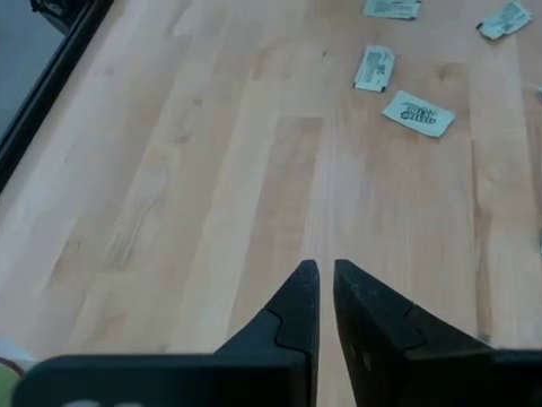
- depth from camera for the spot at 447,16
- 40.2 cm
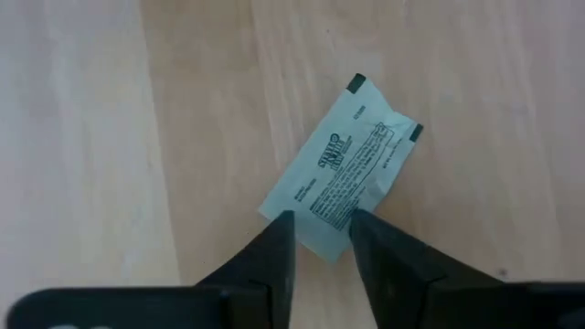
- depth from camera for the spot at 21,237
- 11.1 cm
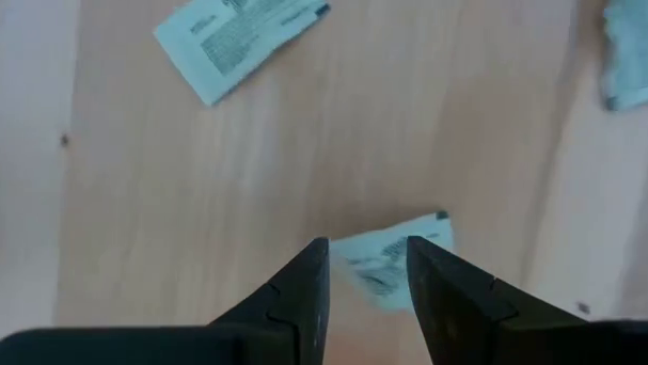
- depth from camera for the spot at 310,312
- 6.8 cm
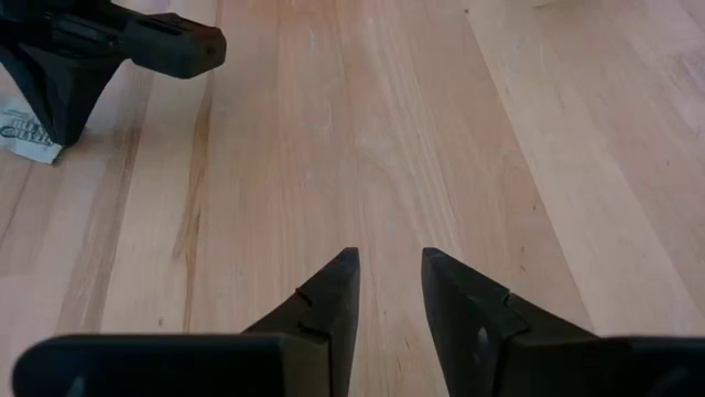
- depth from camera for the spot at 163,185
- 21.4 cm
